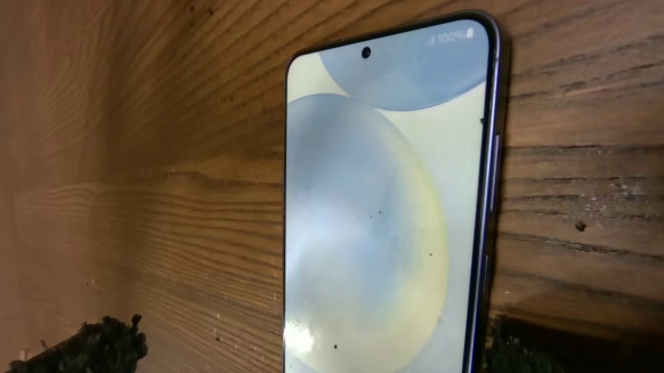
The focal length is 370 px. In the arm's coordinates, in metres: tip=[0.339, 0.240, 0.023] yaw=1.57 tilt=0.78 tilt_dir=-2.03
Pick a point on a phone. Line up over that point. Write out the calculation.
Phone: pixel (395, 97)
Where the gripper would land: (375, 308)
Error right in the image ≈ 0.005 m
Error up in the image ≈ 0.064 m
Image right, in the arm's axes = (cos(yaw), sin(yaw)) = (cos(1.57), sin(1.57)) = (0.001, 1.000)
Image up, in the arm's axes = (-sin(yaw), cos(yaw)) = (-1.000, 0.001)
Move = error right · image right + error up · image up = 0.005 · (0.001, 1.000) + 0.064 · (-1.000, 0.001) = (-0.064, 0.005) m
New position = tip + move = (0.339, 0.240) + (-0.064, 0.005) = (0.275, 0.245) m
Distance to move = √((-0.064)² + 0.005²) = 0.064 m
Lined up to begin with (within 0.02 m)? 0.064 ≥ 0.02, so no
